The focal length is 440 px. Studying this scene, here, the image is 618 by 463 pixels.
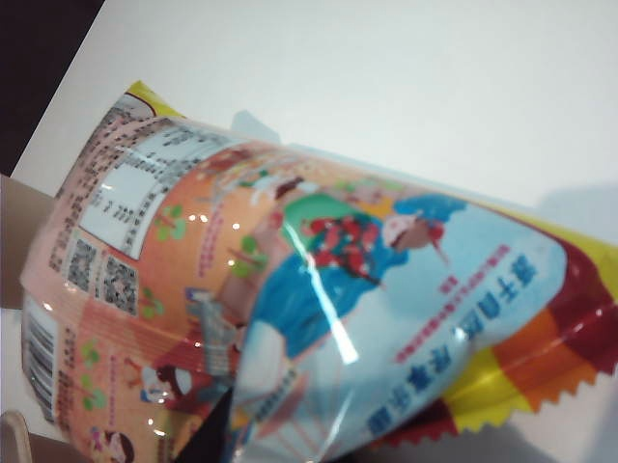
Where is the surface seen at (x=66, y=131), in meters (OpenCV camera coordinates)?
(-0.248, -0.098, 0.440)

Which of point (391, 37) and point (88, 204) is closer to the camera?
point (88, 204)

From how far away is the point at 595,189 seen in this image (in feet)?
0.343

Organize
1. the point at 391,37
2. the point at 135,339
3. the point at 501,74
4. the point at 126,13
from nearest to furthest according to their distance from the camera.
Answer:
the point at 135,339
the point at 501,74
the point at 391,37
the point at 126,13

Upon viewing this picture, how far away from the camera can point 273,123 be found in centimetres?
20.3

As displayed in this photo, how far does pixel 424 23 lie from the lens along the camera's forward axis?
158 millimetres

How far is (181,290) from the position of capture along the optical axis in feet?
0.331

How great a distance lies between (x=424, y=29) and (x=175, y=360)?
13.6 cm

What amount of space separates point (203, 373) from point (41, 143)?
1.640 feet

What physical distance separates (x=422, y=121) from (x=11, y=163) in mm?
610

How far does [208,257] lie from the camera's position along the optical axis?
0.314 feet

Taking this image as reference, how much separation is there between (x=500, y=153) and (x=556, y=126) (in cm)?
1.5

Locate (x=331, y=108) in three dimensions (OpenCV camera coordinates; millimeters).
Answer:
(7, -49, 178)

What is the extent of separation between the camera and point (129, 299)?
0.109 meters

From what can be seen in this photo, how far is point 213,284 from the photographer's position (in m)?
0.095

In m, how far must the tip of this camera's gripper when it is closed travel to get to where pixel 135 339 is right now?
0.039

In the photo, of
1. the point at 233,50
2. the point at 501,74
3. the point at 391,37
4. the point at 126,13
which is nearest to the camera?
the point at 501,74

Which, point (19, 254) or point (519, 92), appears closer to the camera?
point (519, 92)

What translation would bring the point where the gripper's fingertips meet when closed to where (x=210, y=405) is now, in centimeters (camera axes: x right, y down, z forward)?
(-1.5, 0.3, 0.4)

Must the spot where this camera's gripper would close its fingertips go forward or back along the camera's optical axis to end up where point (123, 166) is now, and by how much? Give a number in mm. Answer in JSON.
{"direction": "forward", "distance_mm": 21}

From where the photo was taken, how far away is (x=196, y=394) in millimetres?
102

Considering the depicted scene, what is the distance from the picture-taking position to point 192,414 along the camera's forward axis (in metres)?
0.103

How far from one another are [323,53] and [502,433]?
16.0 centimetres

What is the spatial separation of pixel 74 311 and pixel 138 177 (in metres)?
0.039

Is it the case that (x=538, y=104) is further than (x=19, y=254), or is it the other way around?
(x=19, y=254)

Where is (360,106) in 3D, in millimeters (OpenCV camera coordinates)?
(18, -47, 167)

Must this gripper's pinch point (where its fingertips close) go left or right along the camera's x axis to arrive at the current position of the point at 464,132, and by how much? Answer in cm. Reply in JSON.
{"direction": "right", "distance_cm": 5.4}
